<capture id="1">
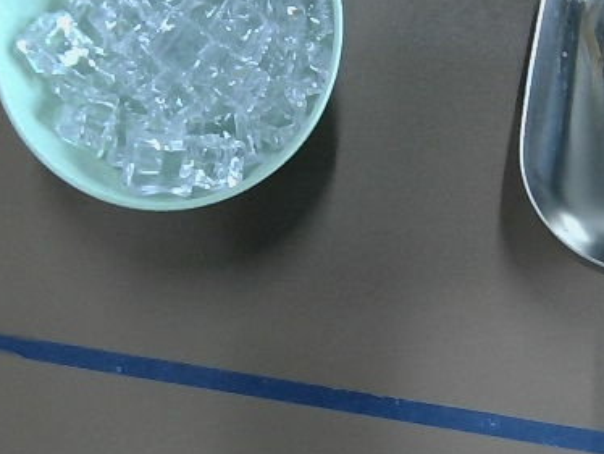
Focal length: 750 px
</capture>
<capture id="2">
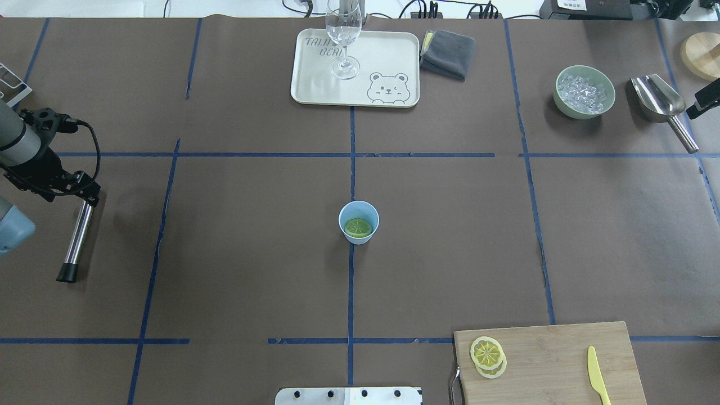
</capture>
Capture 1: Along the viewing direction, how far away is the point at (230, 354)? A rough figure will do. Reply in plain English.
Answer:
Depth: 340 mm.
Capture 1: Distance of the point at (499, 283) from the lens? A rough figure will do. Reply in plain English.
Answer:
Estimated at 320 mm.
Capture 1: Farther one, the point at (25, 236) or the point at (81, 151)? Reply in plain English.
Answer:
The farther one is the point at (25, 236).
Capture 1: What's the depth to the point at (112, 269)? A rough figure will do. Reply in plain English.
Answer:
About 352 mm.
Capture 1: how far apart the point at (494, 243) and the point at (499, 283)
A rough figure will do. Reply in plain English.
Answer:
Best guess: 18 mm.
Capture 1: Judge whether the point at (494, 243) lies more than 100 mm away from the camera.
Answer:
yes
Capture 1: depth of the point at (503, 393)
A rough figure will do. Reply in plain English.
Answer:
I'd estimate 318 mm.
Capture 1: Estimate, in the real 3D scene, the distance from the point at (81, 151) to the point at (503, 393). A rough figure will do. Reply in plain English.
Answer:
I get 202 mm.
